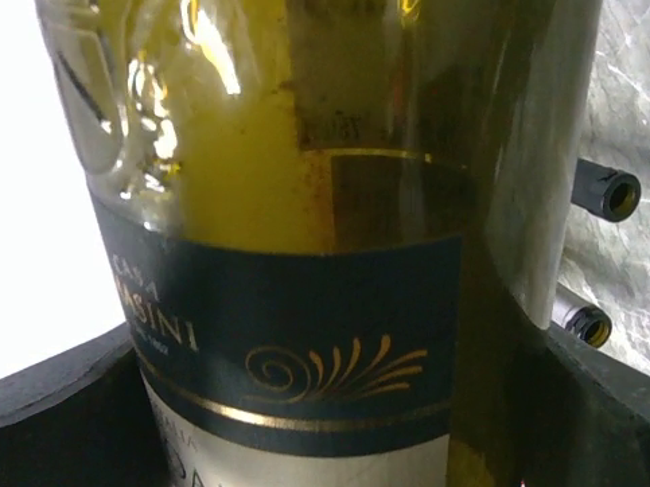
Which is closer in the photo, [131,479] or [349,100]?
[349,100]

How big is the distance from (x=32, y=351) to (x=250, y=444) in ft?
2.167

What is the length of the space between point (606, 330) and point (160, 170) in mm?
348

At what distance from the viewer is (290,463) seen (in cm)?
8.1

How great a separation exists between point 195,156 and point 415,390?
41mm

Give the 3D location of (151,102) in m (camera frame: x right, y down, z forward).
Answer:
(-0.019, -0.016, 0.068)

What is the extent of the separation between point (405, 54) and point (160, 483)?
94 mm

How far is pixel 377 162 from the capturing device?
65mm

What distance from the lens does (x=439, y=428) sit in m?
0.082

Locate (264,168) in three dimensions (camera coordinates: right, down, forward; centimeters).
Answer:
(-0.7, -0.8, 6.6)

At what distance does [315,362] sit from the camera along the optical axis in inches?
2.90

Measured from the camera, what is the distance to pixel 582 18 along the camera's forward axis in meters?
0.072

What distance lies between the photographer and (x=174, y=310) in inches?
3.08

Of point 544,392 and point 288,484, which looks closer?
point 288,484

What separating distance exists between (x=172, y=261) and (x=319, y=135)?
0.084 feet

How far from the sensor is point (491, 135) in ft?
0.222

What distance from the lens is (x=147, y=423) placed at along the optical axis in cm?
10.8

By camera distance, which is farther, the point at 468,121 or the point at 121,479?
the point at 121,479

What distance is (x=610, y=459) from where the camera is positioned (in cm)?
7.5

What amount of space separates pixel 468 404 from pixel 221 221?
1.76 inches

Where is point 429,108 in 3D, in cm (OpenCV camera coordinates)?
(1.2, -1.5, 6.4)
